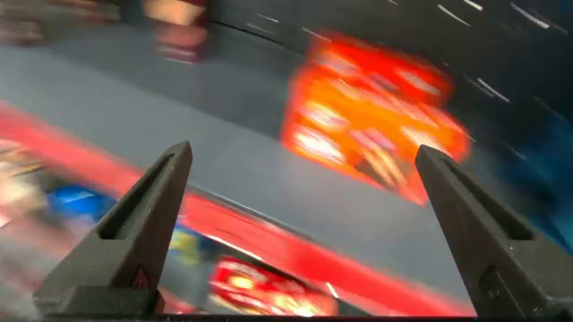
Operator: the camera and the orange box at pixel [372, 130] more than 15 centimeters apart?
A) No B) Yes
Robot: B
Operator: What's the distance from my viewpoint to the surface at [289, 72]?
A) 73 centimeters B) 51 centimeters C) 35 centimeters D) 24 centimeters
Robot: B
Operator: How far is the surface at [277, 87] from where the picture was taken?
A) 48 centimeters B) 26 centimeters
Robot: A
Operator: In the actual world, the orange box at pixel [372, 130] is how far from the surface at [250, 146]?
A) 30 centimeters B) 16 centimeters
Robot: B
